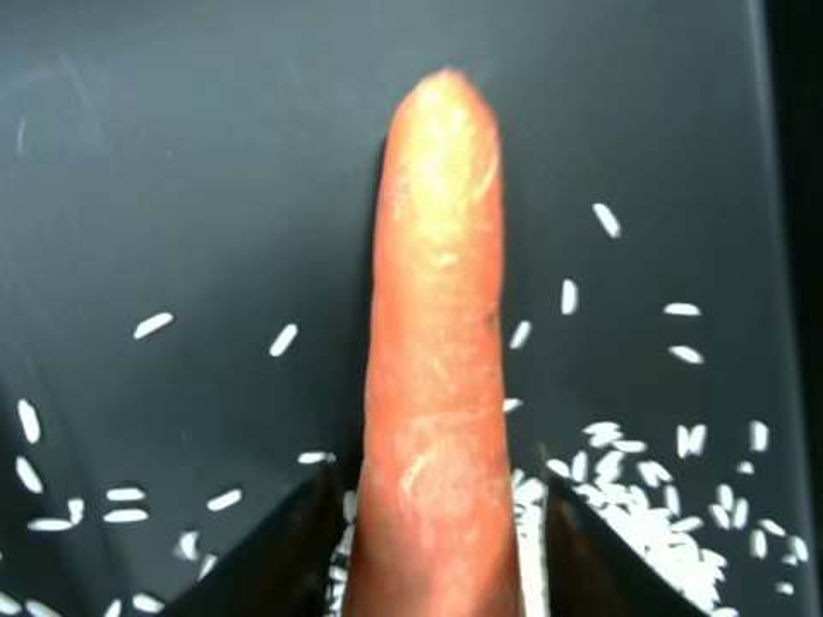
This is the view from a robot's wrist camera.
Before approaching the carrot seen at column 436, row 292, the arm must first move 0 millimeters to the right and 37 millimeters up.
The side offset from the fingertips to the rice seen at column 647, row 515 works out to 47 millimeters to the right.
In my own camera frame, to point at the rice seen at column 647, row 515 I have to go down.
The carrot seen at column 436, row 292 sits 86 millimeters from the camera.
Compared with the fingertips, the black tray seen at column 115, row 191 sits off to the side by 54 millimeters to the left.
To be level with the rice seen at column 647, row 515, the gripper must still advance 20 millimeters.
